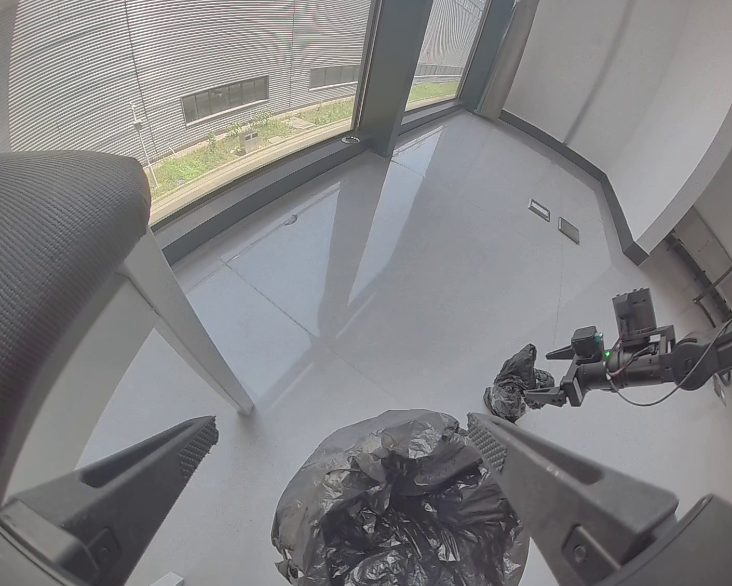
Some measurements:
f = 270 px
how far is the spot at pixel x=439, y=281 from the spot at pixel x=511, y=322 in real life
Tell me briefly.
Close to 222 mm.
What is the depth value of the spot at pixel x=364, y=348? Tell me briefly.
It's about 552 mm away.
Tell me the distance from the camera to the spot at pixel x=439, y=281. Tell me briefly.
Somewhere near 707 mm.
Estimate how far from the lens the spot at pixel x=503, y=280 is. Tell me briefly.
It's 768 mm away.
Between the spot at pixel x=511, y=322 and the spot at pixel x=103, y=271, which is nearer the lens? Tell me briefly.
Closer: the spot at pixel x=103, y=271
